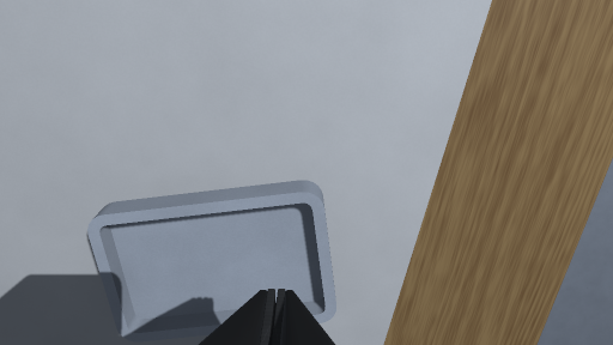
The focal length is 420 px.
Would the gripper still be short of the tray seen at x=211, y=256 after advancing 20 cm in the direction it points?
No
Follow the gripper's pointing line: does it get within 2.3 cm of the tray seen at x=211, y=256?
No
